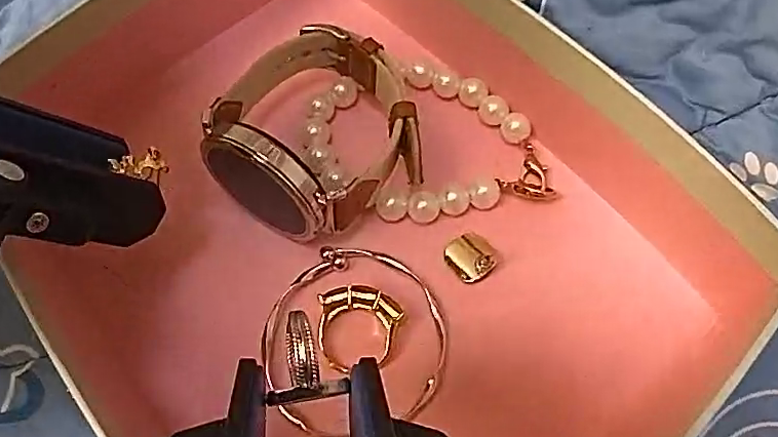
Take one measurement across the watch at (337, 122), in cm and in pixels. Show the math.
Real size ≈ 6.0 cm
Opposite edges: (231, 195), (402, 78)
Apparent size = sqrt((402 - 231)^2 + (195 - 78)^2) = 207 px
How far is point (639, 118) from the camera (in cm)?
14.4
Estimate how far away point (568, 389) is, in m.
0.158
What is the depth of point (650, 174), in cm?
15.3
